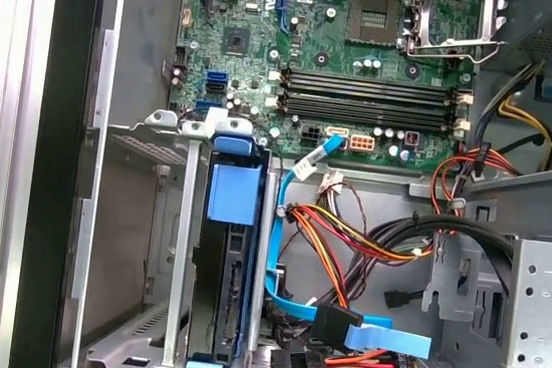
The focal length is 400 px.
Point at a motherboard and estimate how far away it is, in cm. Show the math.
Location: (294, 49)
Endpoints: (173, 64), (473, 70)
Size in pixels = √((473 − 173)² + (70 − 64)²) = 300 px
Physical size ≈ 24.2 cm
Distance from the camera = focal length × physical size ÷ size in pixels = 400 × 24.2 ÷ 300 = 32.3 cm
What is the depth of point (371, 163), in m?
0.327
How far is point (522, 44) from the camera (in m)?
0.283
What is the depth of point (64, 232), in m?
0.169
